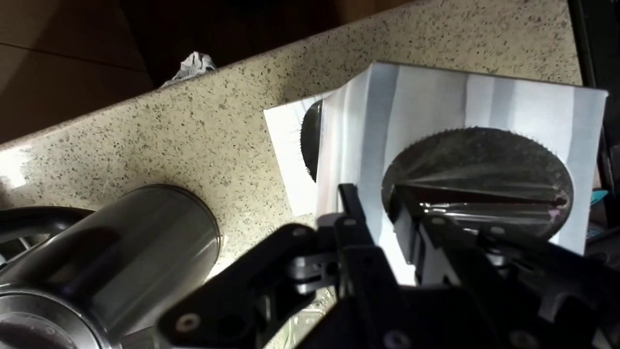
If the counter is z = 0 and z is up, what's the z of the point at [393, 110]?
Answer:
It's 282 mm up.
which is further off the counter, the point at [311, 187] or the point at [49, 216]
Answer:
The point at [311, 187] is higher.
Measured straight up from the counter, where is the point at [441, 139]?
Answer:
It's 285 mm up.
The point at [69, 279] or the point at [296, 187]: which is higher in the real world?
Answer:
It's the point at [69, 279].
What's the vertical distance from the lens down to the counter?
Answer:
It's 462 mm up.
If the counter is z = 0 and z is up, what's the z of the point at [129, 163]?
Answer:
It's 0 mm up.
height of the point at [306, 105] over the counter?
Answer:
It's 129 mm up.
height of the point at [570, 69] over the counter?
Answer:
It's 0 mm up.
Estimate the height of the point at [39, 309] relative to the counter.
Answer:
It's 241 mm up.
